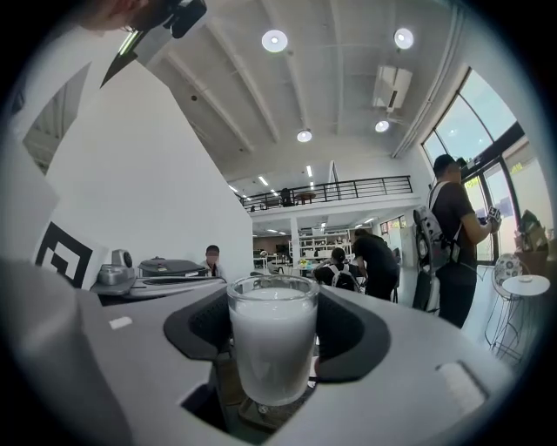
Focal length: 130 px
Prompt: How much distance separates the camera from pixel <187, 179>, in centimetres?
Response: 158.9

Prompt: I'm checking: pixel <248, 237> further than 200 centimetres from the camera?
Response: Yes.

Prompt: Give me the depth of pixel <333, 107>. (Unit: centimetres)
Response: 343.6

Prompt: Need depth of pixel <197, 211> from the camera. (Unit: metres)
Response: 1.729

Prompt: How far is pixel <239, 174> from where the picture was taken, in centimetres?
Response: 578.7

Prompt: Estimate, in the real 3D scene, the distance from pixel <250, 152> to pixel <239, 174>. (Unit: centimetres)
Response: 114.2

